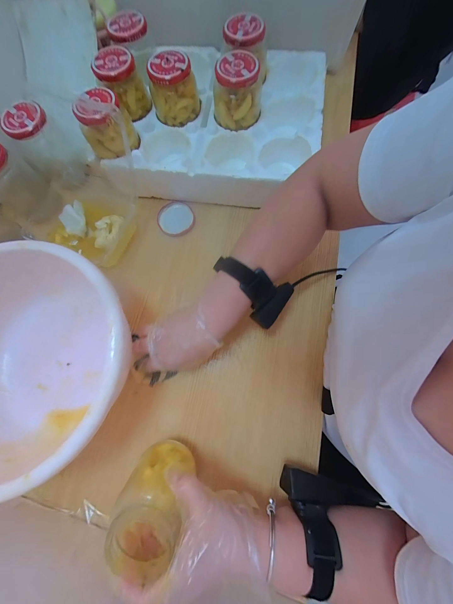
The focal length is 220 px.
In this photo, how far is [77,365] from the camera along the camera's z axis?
1.234ft

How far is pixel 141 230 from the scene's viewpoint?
0.436 m

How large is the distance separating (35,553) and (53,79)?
82.8cm

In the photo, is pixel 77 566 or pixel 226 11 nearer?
pixel 77 566

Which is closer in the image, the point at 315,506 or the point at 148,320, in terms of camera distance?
the point at 315,506

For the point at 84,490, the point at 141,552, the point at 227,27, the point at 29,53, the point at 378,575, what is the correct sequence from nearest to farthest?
the point at 378,575 → the point at 141,552 → the point at 84,490 → the point at 227,27 → the point at 29,53

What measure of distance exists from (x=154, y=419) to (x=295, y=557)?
24.2cm

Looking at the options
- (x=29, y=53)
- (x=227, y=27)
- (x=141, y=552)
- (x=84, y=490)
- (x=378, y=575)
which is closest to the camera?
(x=378, y=575)

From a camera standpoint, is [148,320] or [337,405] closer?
[337,405]

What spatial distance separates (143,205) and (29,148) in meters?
0.199

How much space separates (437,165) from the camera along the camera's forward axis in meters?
0.178

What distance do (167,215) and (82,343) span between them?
280 mm

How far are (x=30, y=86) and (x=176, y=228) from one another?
0.402 metres

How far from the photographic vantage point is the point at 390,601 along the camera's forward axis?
0.709ft

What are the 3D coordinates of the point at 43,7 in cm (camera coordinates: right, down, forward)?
(-34.8, -56.2, 42.8)

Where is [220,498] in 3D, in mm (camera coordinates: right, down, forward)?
(-7, 222, 254)

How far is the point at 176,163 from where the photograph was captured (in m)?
0.387

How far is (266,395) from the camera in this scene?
36.6 centimetres

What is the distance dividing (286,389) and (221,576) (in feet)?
0.714

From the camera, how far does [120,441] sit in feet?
1.156

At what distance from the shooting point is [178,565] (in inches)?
8.54

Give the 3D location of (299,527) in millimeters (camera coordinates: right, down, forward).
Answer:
(83, 257, 257)

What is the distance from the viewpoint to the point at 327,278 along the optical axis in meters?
0.401
